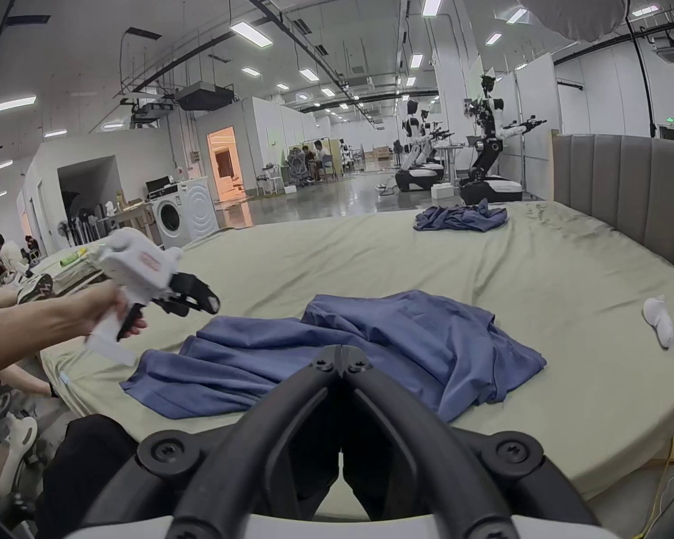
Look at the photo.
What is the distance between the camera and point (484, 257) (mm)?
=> ~570 millimetres.
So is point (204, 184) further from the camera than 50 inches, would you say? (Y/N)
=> Y.
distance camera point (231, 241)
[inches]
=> ~42.2 inches.
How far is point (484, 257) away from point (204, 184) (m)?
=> ~3.180 metres.
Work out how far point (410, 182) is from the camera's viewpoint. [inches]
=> ~152.0 inches.
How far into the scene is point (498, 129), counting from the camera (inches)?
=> ~74.0 inches.
